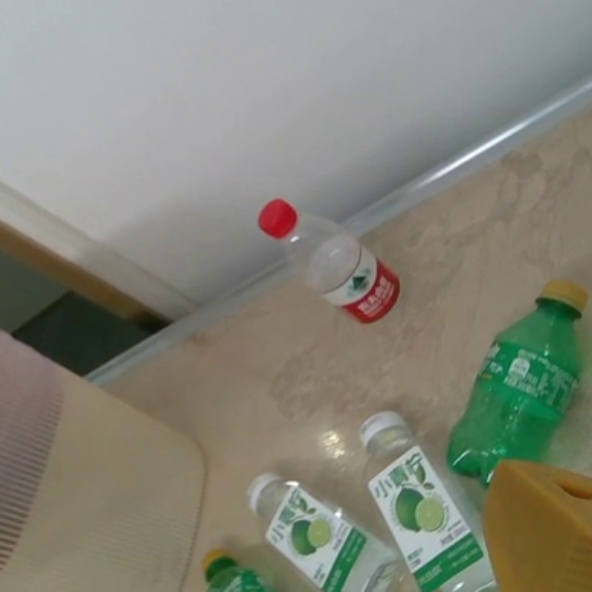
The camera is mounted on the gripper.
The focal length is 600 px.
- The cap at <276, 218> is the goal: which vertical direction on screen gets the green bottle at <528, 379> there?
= up
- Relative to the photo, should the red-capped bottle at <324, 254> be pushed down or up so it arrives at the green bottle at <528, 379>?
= down
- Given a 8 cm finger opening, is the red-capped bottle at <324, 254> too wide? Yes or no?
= No
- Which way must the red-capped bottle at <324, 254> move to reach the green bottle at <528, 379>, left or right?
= right
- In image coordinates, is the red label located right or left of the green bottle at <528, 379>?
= left
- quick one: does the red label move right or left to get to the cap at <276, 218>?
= left
